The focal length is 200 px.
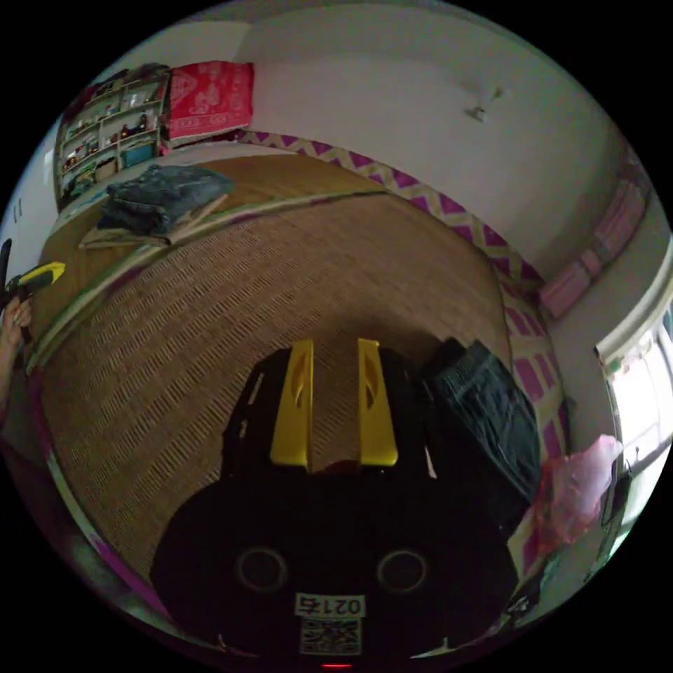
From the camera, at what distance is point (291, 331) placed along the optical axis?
360mm

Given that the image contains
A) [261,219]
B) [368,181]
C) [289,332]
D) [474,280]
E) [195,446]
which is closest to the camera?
[195,446]

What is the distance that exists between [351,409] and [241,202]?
2.520ft

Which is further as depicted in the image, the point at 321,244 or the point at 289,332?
the point at 321,244

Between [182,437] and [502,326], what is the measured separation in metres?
1.030

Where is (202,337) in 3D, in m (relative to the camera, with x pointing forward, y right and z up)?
(0.297, -0.236, 0.009)

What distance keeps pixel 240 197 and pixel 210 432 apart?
79.7 cm

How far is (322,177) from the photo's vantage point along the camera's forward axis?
96.8 centimetres

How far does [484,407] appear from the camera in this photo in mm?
342

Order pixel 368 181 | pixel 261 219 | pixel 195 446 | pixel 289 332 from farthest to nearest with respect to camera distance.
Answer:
pixel 368 181 → pixel 261 219 → pixel 289 332 → pixel 195 446

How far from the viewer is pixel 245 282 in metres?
0.390

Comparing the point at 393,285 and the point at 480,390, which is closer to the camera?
the point at 480,390

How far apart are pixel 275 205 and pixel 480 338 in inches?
33.51

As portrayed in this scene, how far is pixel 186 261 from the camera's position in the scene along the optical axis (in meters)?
0.369

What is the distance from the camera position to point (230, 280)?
38.2 centimetres

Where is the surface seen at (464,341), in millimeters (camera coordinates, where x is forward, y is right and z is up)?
(511, 360, 4)

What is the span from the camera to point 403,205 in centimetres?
112.7

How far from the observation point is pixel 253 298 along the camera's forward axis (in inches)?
14.73

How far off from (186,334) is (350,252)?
1.581 feet

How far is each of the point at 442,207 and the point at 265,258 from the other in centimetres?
151.9

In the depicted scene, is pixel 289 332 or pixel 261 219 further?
pixel 261 219

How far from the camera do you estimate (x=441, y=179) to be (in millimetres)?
1092

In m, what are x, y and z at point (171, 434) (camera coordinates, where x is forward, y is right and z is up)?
(0.203, -0.235, -0.127)
